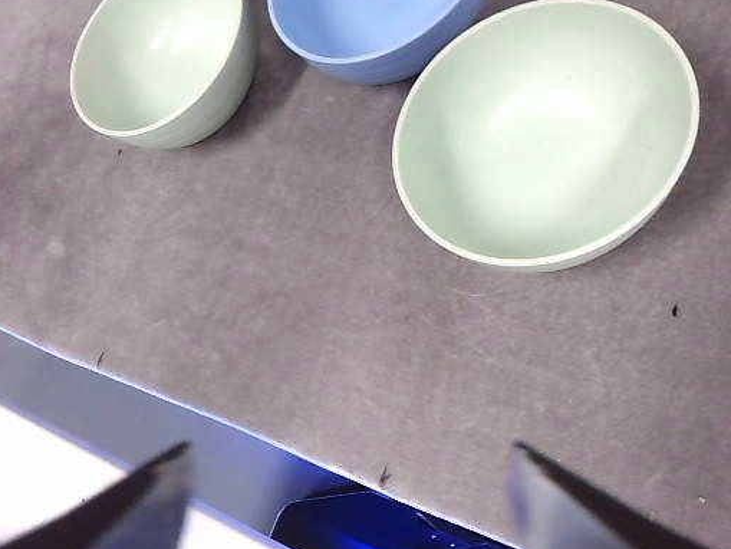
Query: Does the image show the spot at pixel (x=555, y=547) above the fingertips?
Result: No.
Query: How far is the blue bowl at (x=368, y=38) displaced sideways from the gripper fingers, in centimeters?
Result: Seen from the wrist camera, the blue bowl at (x=368, y=38) is offset from the fingertips by 1.1 centimeters to the right.
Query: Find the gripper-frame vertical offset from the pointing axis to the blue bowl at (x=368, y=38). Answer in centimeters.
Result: The gripper's vertical error to the blue bowl at (x=368, y=38), expressed in its own frame, is 9.9 centimeters up.
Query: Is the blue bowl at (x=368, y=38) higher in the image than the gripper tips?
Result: Yes.
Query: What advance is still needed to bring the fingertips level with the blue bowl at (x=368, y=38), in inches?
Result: The remaining forward travel before the fingers are even with the blue bowl at (x=368, y=38) is 13.5 inches.
